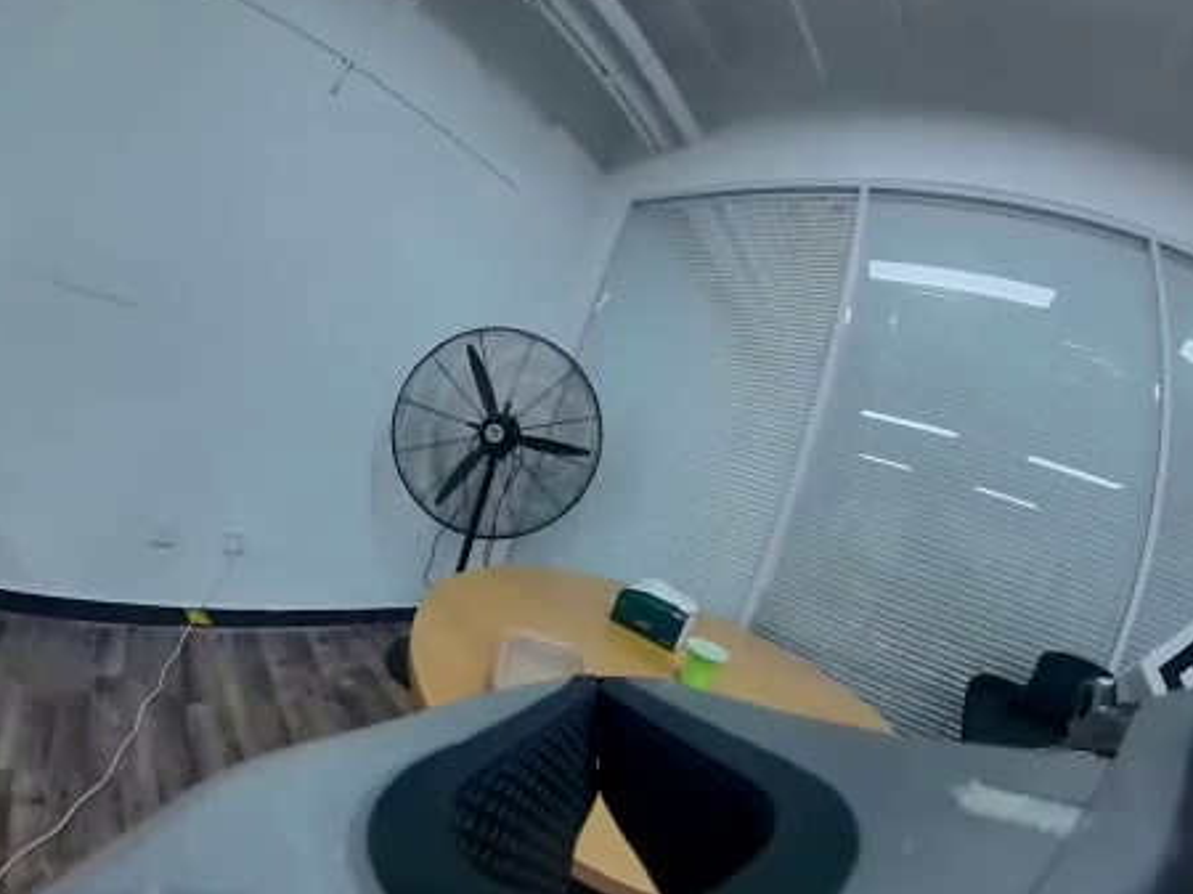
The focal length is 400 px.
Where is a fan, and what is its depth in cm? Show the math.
Position in the image: (497, 415)
Endpoints: (442, 342), (550, 522)
Apparent size = √((550 − 442)² + (522 − 342)²) = 210 px
Actual size ≈ 75.6 cm
Depth = focal length × actual size / apparent size = 400 × 75.6 / 210 = 144.0 cm
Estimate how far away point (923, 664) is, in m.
0.874
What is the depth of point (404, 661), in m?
1.505
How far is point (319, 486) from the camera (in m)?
1.364
